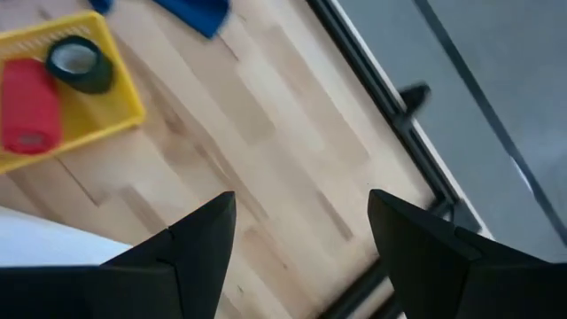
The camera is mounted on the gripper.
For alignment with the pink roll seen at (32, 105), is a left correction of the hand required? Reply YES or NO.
YES.
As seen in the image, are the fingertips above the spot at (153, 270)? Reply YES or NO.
YES.
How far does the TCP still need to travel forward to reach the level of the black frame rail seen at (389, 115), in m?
0.329
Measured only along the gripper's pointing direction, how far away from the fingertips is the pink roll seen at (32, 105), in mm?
151
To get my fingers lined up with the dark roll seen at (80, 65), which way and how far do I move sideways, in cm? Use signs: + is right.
-20.4
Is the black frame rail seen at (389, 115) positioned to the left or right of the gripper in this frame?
right
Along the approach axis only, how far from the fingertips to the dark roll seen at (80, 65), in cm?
19.2
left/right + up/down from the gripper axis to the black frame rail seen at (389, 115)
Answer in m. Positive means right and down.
0.150, 0.035
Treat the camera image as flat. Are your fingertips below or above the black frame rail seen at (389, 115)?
Below.
